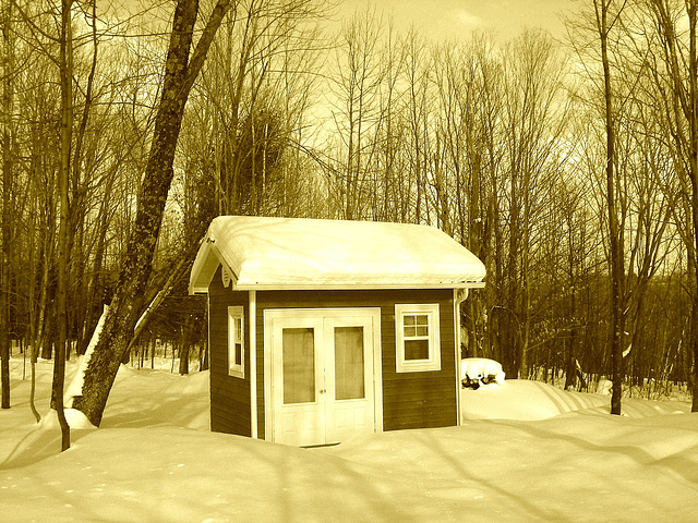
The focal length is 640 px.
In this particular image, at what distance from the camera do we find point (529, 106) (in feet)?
80.7

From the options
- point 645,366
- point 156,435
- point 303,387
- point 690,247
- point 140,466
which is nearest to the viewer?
point 140,466

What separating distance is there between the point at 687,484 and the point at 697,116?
33.8 ft

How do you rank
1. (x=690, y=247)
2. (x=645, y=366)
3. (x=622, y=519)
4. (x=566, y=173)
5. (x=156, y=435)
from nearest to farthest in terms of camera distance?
(x=622, y=519), (x=156, y=435), (x=690, y=247), (x=566, y=173), (x=645, y=366)

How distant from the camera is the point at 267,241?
1095 centimetres

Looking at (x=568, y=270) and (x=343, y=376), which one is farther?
(x=568, y=270)

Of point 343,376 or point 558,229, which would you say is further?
point 558,229

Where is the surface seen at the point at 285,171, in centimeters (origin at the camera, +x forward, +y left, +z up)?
(2705, 271, 382)

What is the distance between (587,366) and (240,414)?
2204cm

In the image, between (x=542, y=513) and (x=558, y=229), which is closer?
(x=542, y=513)

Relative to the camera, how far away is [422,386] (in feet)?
38.6

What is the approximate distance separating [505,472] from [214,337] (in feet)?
22.4

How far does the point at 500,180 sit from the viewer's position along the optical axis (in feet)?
80.1

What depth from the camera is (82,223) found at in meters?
23.3

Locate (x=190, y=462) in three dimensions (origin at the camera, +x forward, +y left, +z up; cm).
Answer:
(703, 175, -222)

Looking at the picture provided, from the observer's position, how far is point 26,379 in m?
20.6

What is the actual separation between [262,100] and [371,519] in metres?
17.4

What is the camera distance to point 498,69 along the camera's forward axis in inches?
993

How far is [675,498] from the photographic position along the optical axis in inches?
241

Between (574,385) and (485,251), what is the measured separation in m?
8.33

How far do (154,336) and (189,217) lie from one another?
27.1 feet

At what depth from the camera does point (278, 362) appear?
415 inches

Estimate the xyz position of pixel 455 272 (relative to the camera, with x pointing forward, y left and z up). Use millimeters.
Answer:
(11773, -1967, -212)
